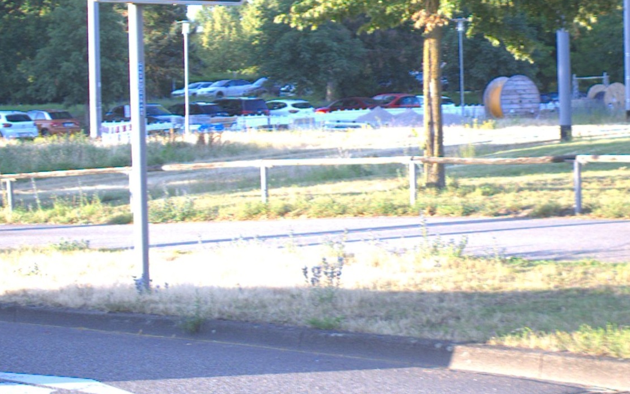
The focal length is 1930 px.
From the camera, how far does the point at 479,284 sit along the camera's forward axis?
612 inches

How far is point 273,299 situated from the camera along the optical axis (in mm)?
14377

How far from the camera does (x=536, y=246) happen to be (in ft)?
60.2

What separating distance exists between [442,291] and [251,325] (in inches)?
111

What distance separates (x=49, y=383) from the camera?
11.1 m

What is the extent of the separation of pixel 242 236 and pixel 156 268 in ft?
13.3

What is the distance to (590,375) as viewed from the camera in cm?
1082

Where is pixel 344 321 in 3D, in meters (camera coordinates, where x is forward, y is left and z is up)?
(12.56, -0.19, -0.80)

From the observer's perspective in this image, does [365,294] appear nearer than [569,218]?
Yes

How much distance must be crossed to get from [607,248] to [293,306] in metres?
5.00

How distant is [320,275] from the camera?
16.4 m

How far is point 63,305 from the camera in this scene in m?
14.5

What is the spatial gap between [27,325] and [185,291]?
1.25 meters

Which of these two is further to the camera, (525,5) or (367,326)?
(525,5)

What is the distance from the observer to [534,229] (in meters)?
20.4

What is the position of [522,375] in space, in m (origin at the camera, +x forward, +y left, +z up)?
(11.19, -1.20, -1.02)

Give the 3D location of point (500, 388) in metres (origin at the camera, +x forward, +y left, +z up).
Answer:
(10.74, -1.03, -1.05)

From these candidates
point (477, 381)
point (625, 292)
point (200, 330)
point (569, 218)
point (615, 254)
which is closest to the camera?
point (477, 381)

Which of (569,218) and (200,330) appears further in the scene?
(569,218)

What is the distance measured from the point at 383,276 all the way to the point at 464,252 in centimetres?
136

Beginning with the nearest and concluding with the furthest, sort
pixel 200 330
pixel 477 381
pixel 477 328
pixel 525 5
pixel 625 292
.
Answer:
1. pixel 477 381
2. pixel 477 328
3. pixel 200 330
4. pixel 625 292
5. pixel 525 5

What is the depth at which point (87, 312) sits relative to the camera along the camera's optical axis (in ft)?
46.3

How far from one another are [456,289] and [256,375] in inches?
174
